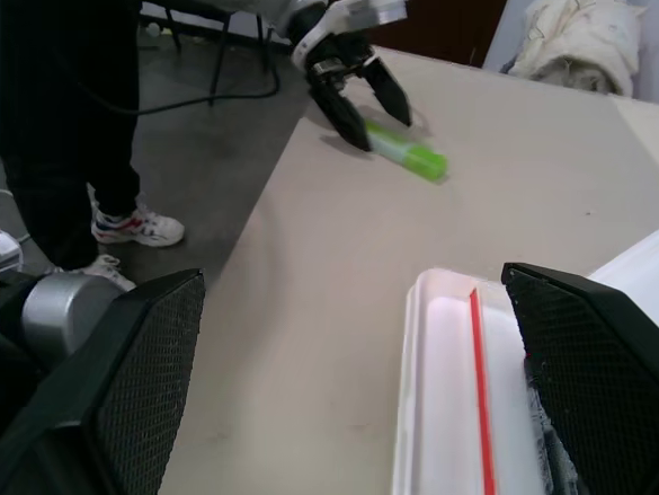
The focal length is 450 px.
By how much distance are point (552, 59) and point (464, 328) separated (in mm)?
983

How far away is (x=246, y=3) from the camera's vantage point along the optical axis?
39.1cm

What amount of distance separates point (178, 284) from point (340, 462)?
0.15m

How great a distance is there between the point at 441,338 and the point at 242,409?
0.386 feet

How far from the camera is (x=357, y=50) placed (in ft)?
1.30

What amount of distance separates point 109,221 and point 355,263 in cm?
104.6

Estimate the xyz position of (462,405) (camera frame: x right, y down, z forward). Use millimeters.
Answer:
(69, 82, 231)

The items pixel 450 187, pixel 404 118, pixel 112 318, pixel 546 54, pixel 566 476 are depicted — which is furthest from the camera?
pixel 546 54

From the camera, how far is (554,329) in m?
0.08

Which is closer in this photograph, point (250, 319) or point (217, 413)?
point (217, 413)

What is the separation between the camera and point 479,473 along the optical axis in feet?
0.68

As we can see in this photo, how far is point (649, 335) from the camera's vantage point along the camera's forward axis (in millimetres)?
67

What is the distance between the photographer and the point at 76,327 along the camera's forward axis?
1.091 feet

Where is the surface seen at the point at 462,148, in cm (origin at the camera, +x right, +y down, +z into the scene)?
(12.9, -9.6, 43.2)

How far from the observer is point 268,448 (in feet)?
0.68

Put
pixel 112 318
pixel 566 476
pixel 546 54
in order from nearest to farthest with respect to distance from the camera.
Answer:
1. pixel 112 318
2. pixel 566 476
3. pixel 546 54

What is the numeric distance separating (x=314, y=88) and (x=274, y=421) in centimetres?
30.0

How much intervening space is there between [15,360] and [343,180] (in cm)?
26.9

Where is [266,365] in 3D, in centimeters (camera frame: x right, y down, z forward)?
(-3.4, 6.3, 23.7)

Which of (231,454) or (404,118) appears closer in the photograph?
(231,454)

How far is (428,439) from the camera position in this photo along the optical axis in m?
0.22

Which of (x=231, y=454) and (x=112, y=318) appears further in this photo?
(x=231, y=454)

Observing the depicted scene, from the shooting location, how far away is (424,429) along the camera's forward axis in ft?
0.72
